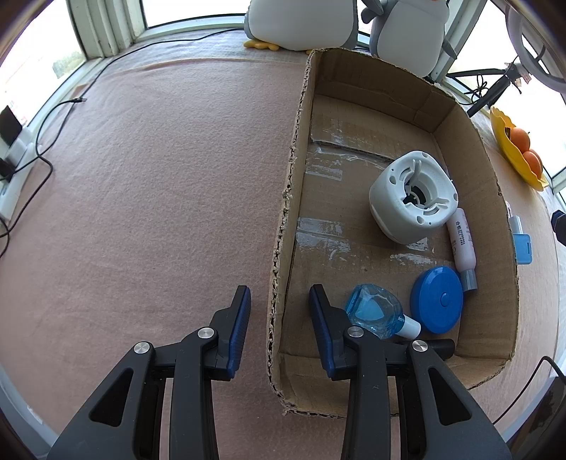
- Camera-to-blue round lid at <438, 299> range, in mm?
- 118 millimetres.
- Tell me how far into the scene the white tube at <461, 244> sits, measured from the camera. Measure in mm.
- 132 millimetres.
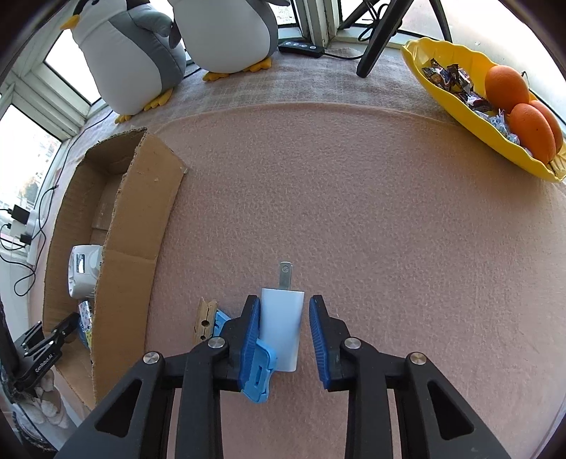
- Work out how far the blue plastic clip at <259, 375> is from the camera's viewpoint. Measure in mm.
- 100 millimetres.
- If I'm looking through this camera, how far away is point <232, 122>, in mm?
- 202 millimetres.
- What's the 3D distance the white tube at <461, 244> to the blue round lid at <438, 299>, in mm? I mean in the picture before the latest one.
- 55 millimetres.
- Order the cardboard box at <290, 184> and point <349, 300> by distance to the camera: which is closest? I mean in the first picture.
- The cardboard box at <290, 184>.
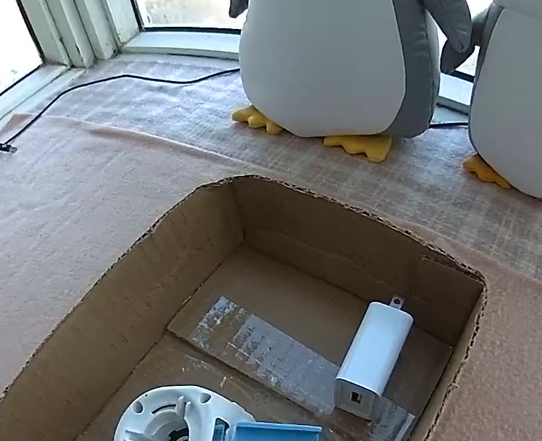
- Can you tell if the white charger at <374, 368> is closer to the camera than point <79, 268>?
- Yep.
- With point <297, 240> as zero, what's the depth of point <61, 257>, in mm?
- 60 millimetres.
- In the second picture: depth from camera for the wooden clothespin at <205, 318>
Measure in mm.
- 140 millimetres.
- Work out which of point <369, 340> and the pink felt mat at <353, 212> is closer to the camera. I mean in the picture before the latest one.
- Point <369, 340>.
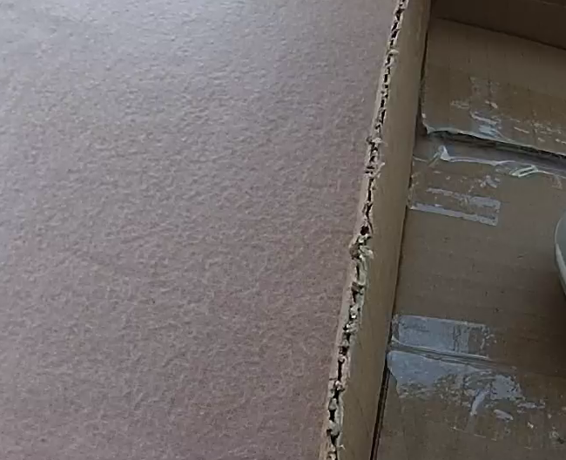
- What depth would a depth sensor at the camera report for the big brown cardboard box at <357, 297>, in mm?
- 86 millimetres.
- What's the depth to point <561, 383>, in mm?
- 131 millimetres.
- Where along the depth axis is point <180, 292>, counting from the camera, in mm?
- 159 millimetres.
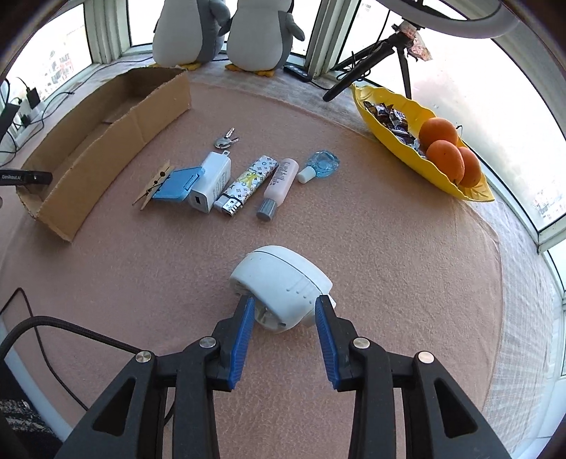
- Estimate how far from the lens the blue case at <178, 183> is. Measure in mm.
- 168 millimetres.
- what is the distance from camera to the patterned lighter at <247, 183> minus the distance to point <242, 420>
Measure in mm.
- 73 millimetres.
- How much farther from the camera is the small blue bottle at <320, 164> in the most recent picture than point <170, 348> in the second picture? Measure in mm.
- 74 millimetres.
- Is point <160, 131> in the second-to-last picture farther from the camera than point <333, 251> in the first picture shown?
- Yep.
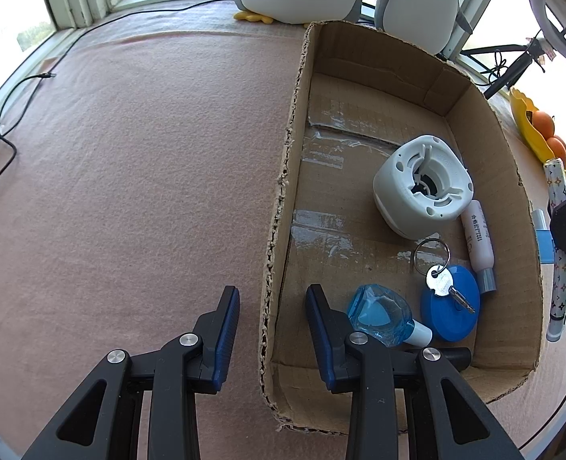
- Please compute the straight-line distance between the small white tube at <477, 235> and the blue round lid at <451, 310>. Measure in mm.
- 63 millimetres.
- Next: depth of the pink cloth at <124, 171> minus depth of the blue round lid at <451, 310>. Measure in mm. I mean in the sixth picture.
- 26 millimetres.
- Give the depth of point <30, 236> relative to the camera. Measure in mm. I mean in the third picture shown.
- 362 millimetres.
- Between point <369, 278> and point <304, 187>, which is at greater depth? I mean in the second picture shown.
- Point <304, 187>.
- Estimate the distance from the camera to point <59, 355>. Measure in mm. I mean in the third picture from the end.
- 150 millimetres.
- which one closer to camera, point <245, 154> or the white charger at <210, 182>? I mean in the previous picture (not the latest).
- The white charger at <210, 182>.
